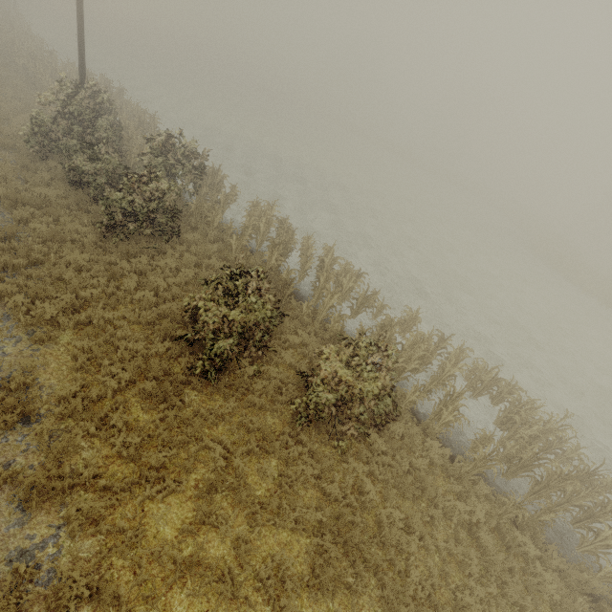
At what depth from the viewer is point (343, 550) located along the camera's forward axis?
21.6 feet

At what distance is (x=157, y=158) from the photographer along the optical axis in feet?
44.1

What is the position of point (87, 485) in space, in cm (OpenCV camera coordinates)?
(-404, 332, 566)

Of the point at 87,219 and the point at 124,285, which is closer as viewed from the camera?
the point at 124,285

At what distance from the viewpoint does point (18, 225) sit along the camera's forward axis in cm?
1059

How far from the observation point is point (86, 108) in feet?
44.1

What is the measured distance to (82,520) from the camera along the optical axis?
552cm

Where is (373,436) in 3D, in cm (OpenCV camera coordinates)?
(184, 356, 835)

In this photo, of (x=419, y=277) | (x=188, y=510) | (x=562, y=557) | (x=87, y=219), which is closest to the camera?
(x=188, y=510)

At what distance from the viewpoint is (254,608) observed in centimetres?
540

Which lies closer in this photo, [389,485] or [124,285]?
[389,485]

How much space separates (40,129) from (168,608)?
700 inches

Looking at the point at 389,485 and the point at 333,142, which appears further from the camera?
the point at 333,142

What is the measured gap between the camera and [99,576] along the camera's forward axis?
16.7 ft

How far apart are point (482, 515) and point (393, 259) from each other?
15590 mm

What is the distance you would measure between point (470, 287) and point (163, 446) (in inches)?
845

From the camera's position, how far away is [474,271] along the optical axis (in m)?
24.8

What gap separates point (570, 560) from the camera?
8.21m

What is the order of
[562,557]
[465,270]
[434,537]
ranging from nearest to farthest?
1. [434,537]
2. [562,557]
3. [465,270]

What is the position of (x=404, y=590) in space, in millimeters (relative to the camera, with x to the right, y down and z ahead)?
(2069, 5949, 6398)

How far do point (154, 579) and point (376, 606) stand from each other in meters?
4.25
